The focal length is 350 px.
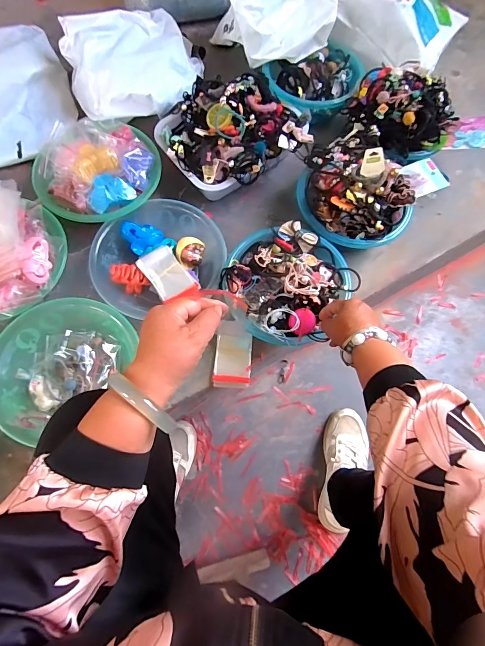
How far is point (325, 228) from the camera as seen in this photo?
662 mm

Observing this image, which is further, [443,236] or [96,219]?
[443,236]

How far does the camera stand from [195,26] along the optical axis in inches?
36.85

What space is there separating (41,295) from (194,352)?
426 mm

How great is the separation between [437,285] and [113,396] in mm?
918

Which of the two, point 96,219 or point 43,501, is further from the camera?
point 96,219

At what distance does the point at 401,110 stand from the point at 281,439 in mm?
728

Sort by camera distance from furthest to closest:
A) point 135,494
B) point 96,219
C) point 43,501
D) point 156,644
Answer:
point 96,219
point 135,494
point 43,501
point 156,644

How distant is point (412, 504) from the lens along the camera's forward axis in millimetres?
294

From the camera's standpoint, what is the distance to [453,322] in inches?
36.01

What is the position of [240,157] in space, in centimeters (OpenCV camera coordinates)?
(-0.4, -31.6, 66.1)

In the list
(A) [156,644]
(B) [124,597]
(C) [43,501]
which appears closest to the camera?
(A) [156,644]

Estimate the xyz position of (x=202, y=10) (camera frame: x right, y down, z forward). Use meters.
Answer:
(-0.103, -0.811, 0.898)

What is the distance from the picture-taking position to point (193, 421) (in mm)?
780

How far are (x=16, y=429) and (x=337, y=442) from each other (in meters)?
0.591

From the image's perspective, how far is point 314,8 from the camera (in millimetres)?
752

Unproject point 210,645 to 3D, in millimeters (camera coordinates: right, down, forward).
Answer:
(-20, 199, 213)

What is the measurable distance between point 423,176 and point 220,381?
56.5cm

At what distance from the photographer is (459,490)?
0.267 meters

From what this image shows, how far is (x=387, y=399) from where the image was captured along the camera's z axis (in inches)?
13.59

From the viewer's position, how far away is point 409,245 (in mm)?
745

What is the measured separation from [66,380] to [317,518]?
0.578 meters

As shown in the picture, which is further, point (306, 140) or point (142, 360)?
point (306, 140)
